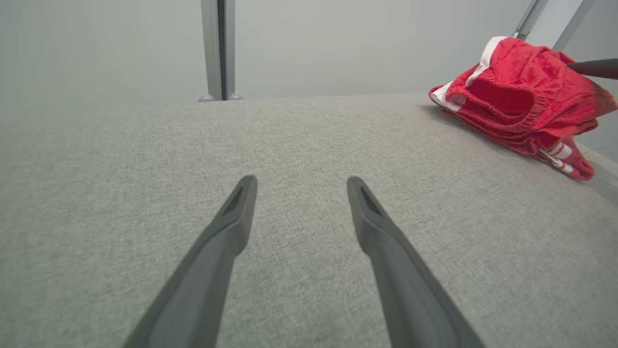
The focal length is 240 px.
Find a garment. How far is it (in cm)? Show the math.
Location: (511, 96)
Opposite edges: (505, 145), (552, 50)
Apparent size = sqrt((552 - 505)**2 + (145 - 50)**2) = 106 px
True size ~ 13.2 cm
Depth = focal length * true size / apparent size = 240 * 13.2 / 106 = 29.9 cm
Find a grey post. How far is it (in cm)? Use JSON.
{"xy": [214, 48], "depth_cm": 53.3}
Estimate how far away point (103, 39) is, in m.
0.44
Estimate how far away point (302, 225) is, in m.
0.15
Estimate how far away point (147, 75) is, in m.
0.51
